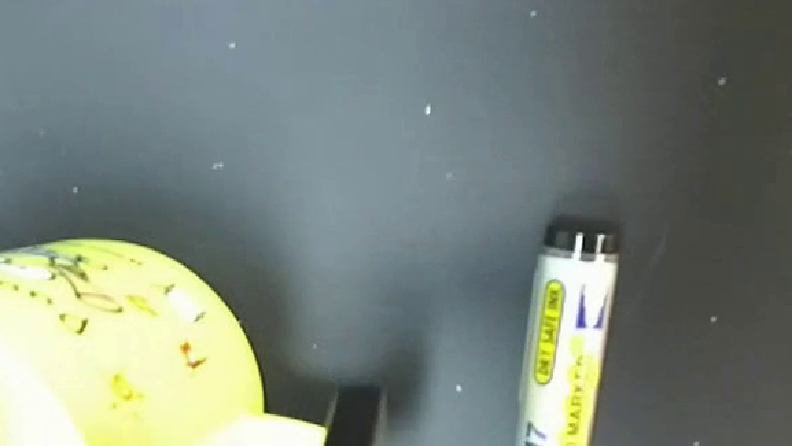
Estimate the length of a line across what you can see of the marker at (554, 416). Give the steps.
Actual size ≈ 1.8 cm
Endpoints: (519, 411), (593, 423)
Apparent size = √((593 − 519)² + (423 − 411)²) = 75 px
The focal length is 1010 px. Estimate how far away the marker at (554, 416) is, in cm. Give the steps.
Depth = focal length × actual size ÷ apparent size = 1010 × 1.8 ÷ 75 = 24.2 cm
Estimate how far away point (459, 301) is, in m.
0.250
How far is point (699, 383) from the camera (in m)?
0.249
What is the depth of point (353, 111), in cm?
24.4
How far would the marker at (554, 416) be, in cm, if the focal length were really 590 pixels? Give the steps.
Depth = focal length × actual size ÷ apparent size = 590 × 1.8 ÷ 75 = 14.2 cm
